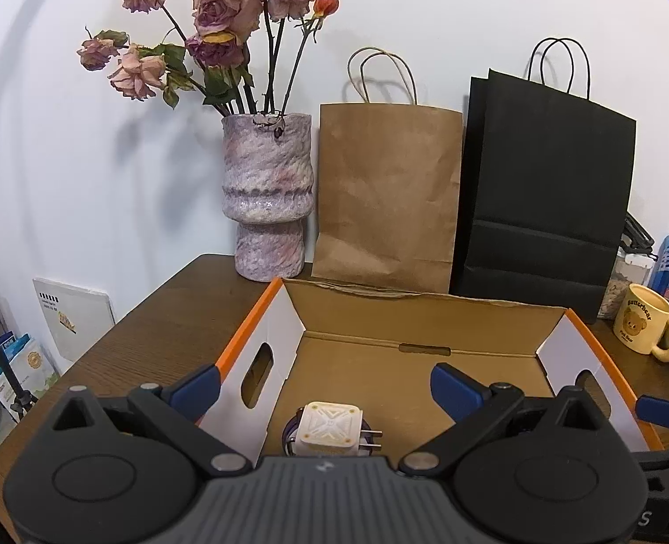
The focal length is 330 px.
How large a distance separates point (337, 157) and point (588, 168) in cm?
36.0

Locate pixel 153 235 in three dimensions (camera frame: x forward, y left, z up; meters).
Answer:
(0.615, 0.377, 0.079)

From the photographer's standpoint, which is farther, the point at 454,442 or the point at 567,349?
the point at 567,349

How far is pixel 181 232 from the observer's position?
599 mm

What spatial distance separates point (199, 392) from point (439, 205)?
40.1 centimetres

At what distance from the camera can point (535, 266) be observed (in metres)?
0.40

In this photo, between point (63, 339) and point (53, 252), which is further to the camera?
point (63, 339)

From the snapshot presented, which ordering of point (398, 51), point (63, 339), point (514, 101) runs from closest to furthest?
1. point (514, 101)
2. point (398, 51)
3. point (63, 339)

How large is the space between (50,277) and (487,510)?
1.15 meters

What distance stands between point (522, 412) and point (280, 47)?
0.55 meters

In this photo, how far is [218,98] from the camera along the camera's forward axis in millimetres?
374

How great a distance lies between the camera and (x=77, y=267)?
0.70m

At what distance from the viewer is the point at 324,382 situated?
0.30m

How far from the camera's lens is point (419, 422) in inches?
10.01

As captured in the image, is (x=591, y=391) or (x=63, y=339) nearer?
(x=591, y=391)

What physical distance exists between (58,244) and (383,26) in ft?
3.08

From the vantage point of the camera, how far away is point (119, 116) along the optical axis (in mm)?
517

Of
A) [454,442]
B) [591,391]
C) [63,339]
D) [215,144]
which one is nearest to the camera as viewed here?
[454,442]

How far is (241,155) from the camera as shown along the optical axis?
39.2 centimetres

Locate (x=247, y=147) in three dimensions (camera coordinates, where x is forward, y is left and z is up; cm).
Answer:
(38.6, 10.9, 15.8)

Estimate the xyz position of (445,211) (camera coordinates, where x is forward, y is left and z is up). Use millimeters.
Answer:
(434, -153, 85)

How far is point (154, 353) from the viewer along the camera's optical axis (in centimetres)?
31.4

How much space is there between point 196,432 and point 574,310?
1.713ft
